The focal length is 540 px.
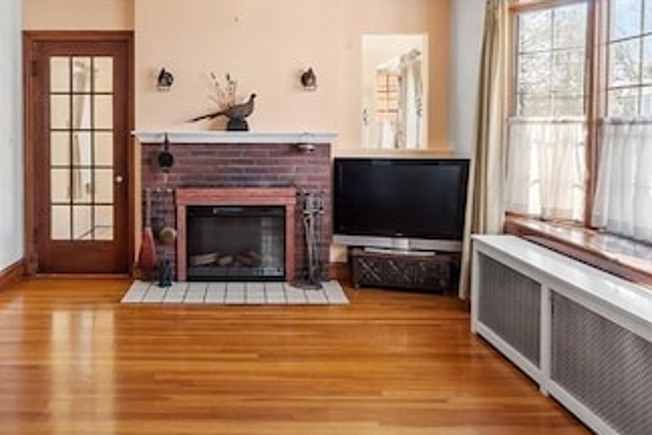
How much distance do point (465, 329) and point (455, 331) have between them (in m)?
0.09

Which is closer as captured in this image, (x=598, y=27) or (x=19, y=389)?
(x=19, y=389)

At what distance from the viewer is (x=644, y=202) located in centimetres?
310

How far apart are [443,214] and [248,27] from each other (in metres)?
2.25

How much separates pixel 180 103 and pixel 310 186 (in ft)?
4.39

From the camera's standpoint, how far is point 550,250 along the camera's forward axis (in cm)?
348

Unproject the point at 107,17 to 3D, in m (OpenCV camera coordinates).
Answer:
(-1.94, -1.77, 4.40)

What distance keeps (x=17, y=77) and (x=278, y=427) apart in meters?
3.67

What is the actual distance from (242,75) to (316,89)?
66cm

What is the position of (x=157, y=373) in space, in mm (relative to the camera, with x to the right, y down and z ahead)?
(-939, 838, 3039)

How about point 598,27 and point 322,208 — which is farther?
point 322,208

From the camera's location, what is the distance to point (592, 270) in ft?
9.99

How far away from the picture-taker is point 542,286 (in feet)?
10.1

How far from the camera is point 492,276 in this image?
12.0 feet

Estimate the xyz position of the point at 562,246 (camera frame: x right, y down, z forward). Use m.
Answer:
(1.31, 0.13, 3.42)

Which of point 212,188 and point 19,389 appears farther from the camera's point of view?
point 212,188

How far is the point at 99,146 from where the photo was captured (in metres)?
4.66

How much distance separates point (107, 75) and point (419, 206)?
293cm

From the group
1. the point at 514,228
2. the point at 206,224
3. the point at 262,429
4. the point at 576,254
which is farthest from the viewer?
the point at 206,224

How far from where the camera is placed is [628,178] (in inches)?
126

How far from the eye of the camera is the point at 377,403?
114 inches

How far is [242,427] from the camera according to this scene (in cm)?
259

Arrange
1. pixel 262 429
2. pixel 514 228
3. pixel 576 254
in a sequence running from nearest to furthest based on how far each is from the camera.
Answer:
pixel 262 429 → pixel 576 254 → pixel 514 228
